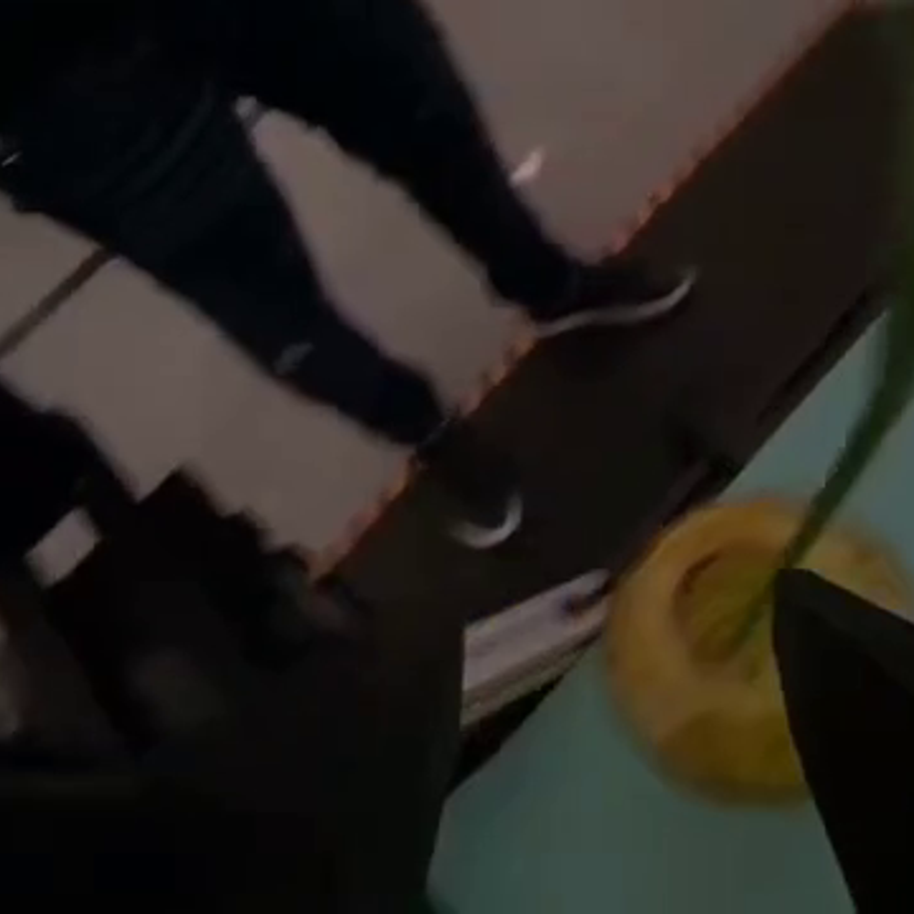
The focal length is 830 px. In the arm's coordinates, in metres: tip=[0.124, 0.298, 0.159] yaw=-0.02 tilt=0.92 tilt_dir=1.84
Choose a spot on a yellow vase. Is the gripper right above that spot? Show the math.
Yellow vase: at (696, 689)
Going straight down, the gripper lands at: (726, 722)
Gap right in the picture ~ -0.005 m
Gap up in the picture ~ 0.006 m
Picture right, in the arm's axes = (cos(yaw), sin(yaw)) = (cos(-0.02), sin(-0.02)) = (1.000, -0.020)
Picture up, in the arm's axes = (-sin(yaw), cos(yaw)) = (0.020, 1.000)
Move = gap right * picture right + gap up * picture up = -0.005 * (1.000, -0.020) + 0.006 * (0.020, 1.000) = (-0.005, 0.006) m
New position = tip + move = (0.124, 0.298) + (-0.005, 0.006) = (0.119, 0.304) m
Distance to move = sqrt((-0.005)**2 + 0.006**2) = 0.008 m
Lined up (within 0.02 m)? 0.008 < 0.02, so yes
